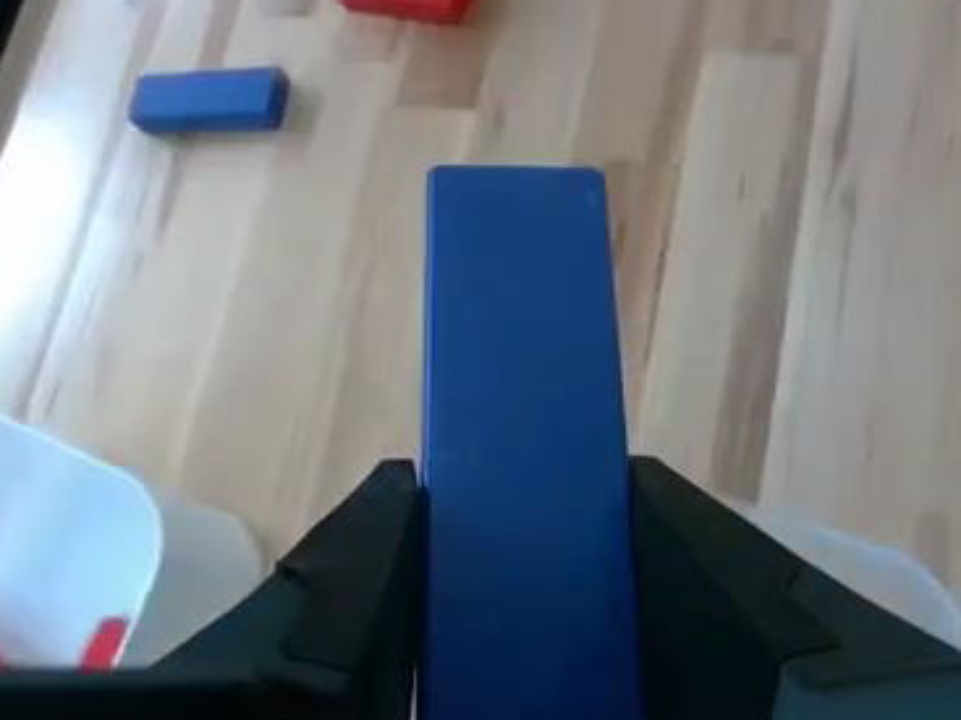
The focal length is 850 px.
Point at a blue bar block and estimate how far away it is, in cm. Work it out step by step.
Position in the image: (514, 456)
Edges: (422, 493), (629, 493)
Apparent size = 629 - 422 = 207 px
Actual size ≈ 2.4 cm
Distance from the camera = focal length · actual size / apparent size = 850 · 2.4 / 207 = 9.9 cm
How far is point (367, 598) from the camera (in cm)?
7.1
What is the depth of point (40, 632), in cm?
34.9
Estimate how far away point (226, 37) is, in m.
0.41
